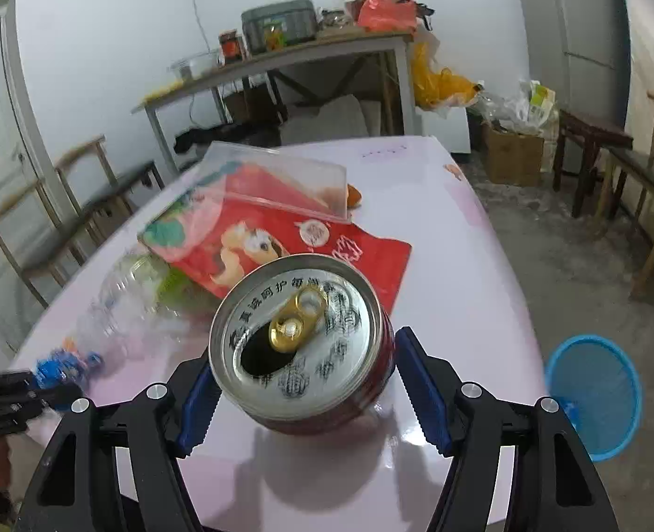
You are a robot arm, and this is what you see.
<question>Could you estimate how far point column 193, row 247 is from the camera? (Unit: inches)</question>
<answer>7.7</answer>
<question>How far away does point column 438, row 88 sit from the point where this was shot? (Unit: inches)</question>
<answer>54.8</answer>
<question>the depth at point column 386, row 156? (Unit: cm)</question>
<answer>45.0</answer>
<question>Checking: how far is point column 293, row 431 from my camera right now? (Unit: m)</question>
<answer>0.086</answer>
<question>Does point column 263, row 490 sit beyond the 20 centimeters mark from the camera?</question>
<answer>no</answer>
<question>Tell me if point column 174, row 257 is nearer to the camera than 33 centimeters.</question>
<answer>yes</answer>
